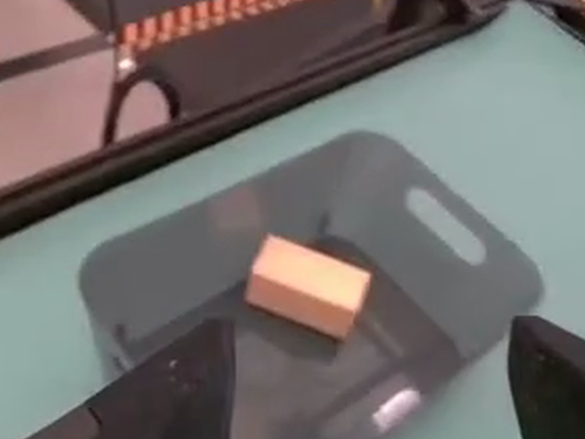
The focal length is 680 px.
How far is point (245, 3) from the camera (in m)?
2.13
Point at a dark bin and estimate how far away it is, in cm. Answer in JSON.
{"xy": [471, 304], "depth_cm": 38.6}
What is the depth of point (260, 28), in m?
2.05
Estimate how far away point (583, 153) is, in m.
0.55
